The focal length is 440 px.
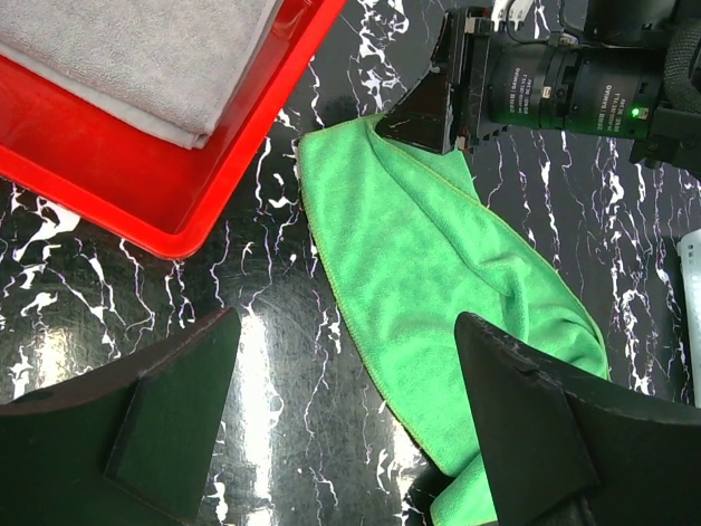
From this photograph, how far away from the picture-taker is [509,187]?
18.84 inches

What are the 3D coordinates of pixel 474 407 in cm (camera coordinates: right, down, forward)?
(3.6, 4.2, 12.6)

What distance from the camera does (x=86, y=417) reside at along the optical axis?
6.6 cm

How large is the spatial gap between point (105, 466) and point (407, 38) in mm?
465

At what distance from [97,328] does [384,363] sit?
0.758ft

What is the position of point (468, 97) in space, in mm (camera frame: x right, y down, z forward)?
(83, -116, 306)

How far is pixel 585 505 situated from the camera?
0.222 feet

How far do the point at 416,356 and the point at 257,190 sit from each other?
0.207 metres

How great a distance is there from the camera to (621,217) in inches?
21.79

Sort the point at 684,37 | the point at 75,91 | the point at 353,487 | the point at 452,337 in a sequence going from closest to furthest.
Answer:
1. the point at 684,37
2. the point at 75,91
3. the point at 353,487
4. the point at 452,337

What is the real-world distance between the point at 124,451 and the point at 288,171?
319 millimetres

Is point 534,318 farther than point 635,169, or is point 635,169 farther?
point 635,169

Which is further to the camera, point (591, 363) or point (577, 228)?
point (577, 228)

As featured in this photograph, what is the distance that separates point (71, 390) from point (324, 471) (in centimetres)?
32.5

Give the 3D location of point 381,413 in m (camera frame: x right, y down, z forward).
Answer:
(0.028, 0.136, 0.389)

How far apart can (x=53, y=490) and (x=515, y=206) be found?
0.484m

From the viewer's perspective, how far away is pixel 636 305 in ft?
1.806

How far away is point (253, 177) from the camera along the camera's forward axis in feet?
1.192

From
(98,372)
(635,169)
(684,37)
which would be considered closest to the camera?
(98,372)

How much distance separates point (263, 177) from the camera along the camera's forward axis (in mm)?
366

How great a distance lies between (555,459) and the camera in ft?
0.251

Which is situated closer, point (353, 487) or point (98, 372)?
point (98, 372)

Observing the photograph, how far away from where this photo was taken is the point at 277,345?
357mm
